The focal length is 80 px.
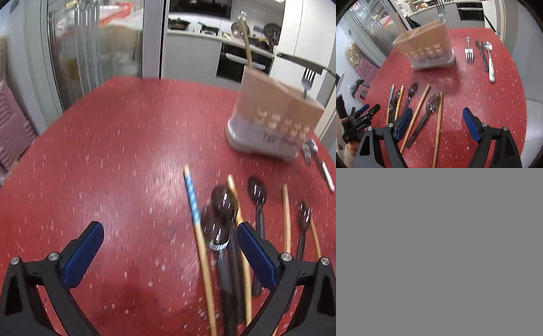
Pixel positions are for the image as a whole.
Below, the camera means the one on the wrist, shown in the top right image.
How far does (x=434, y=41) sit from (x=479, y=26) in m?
1.84

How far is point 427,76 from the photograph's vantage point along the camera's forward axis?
250mm

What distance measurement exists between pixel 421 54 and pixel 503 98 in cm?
24.3

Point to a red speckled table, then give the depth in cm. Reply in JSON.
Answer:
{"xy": [484, 103], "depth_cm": 15.3}

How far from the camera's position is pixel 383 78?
1.203ft

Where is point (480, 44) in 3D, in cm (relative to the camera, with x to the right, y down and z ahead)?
(16.5, -16.8, 23.5)

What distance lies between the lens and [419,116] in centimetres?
19.2

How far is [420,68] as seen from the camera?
26.5cm

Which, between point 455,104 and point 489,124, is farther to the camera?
point 455,104

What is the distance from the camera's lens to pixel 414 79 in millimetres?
266

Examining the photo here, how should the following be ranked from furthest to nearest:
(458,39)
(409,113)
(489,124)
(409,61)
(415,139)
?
(458,39) → (409,61) → (415,139) → (489,124) → (409,113)

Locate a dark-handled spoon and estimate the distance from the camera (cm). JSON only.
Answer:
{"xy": [482, 54], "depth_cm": 21.5}

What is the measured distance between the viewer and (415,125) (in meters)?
0.18

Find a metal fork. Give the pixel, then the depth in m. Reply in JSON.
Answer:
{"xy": [469, 52], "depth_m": 0.219}

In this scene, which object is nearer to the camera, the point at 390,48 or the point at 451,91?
the point at 451,91

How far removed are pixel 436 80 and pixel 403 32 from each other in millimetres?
200

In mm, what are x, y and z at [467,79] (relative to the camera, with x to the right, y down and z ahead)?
(79, -25, 199)

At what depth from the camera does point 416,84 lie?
0.809 feet

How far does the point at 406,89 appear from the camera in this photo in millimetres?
253

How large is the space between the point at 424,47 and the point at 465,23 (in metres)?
1.82

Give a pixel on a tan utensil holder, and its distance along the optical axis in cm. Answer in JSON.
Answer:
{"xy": [425, 49], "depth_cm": 18.9}

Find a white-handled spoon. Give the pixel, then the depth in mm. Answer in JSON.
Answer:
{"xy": [490, 58], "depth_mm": 190}
